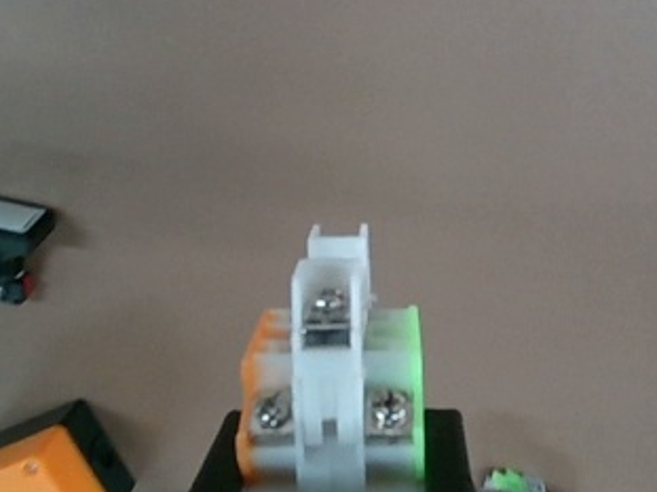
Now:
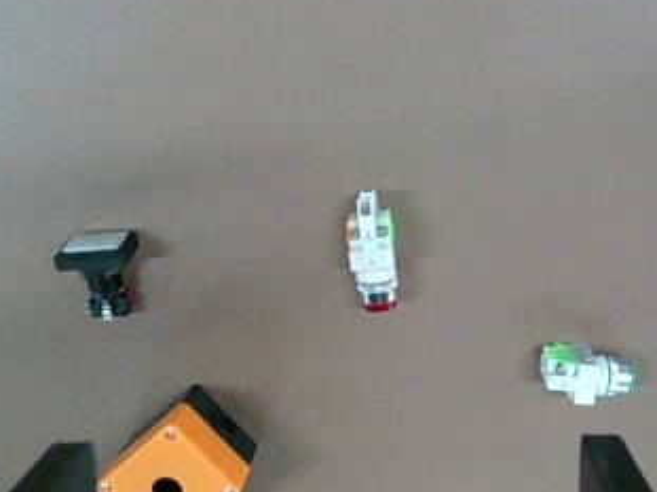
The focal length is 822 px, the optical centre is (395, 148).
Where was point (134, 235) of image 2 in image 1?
[51, 216]
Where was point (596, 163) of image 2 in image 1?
[619, 290]
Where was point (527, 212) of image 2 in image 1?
[521, 320]
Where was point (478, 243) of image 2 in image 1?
[453, 339]
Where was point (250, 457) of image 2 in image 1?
out of view
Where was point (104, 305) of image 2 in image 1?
out of view
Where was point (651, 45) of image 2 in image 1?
out of view
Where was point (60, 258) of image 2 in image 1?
out of view
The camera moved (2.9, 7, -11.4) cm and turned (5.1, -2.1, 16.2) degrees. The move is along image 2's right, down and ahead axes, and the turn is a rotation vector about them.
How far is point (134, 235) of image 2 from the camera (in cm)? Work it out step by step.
Match in image 1: (51, 216)
Lens distortion: small
Corrected for the turn = (51, 216) rotated by (-5.1, 2.1, -16.2) degrees = (123, 378)
Parallax in y = 378 - 235 = 143 px
Pixels from centre = 378 - 148 = 230 px
Depth = (focal length * move down - pixels from centre * move ahead) / parallax = (822 * 7 - 230 * (-11.4)) / 143 = (5754 - (-2622)) / 143 = 8376 / 143 = 58.6 cm
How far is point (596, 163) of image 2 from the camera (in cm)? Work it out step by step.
Match in image 1: (619, 290)
Lens distortion: small
Corrected for the turn = (619, 290) rotated by (-5.1, 2.1, -16.2) degrees = (697, 293)
Parallax in y = 293 - 163 = 130 px
Pixels from centre = 293 - 148 = 145 px
Depth = (focal length * move down - pixels from centre * move ahead) / parallax = (822 * 7 - 145 * (-11.4)) / 130 = (5754 - (-1653)) / 130 = 7407 / 130 = 57.0 cm
